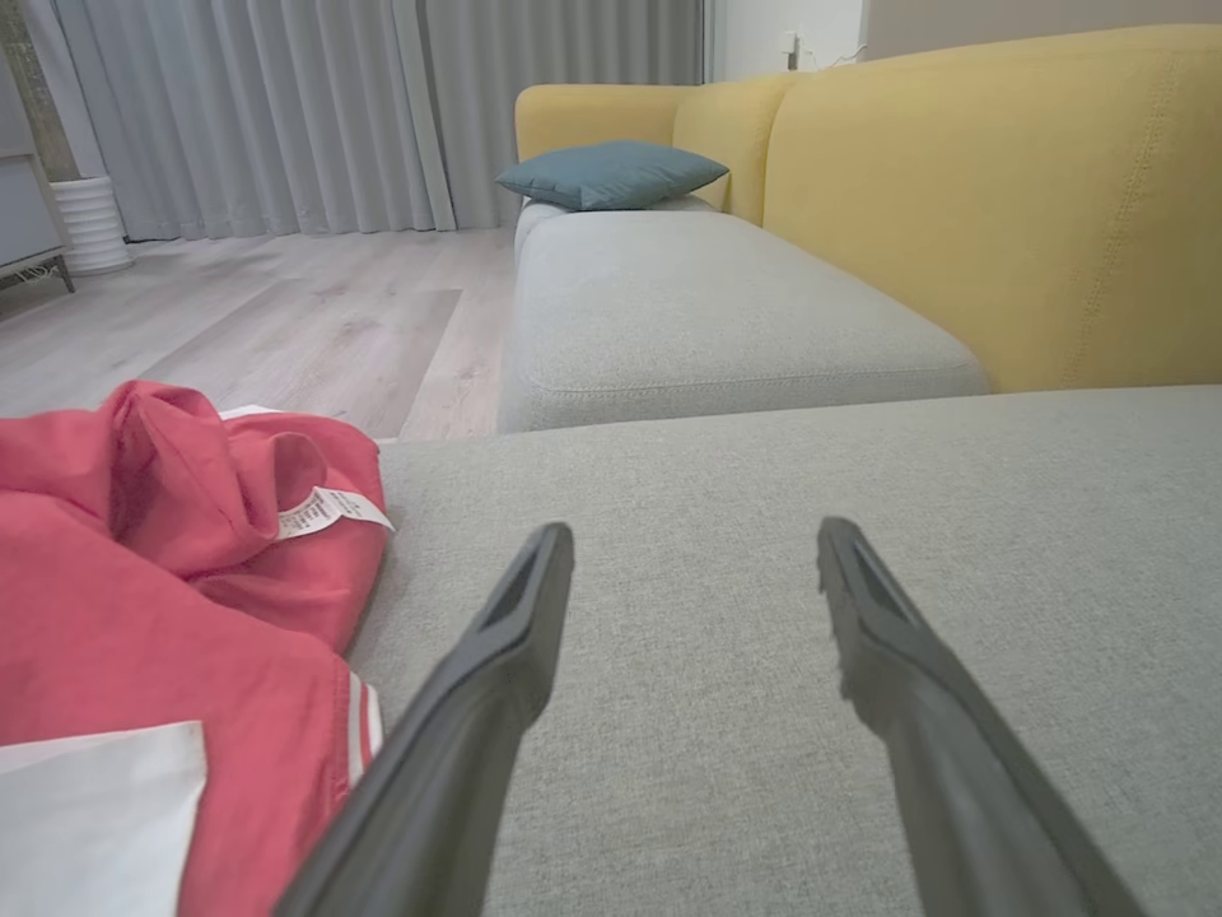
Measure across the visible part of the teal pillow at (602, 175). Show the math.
Real size ≈ 65.3 cm
Edge pixels: (498, 179), (727, 171)
Size in the image = sqrt((727 - 498)^2 + (179 - 171)^2) = 229 px
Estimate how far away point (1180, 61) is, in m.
0.56
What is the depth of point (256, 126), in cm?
302.0
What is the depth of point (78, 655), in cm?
18.9
